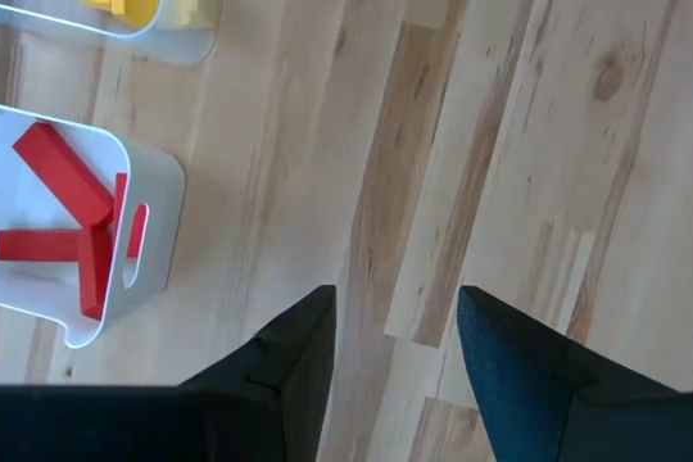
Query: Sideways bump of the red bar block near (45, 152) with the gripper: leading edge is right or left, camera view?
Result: Left.
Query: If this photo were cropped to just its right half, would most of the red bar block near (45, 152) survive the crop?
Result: No.
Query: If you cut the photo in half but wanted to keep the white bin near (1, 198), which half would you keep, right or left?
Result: Left.
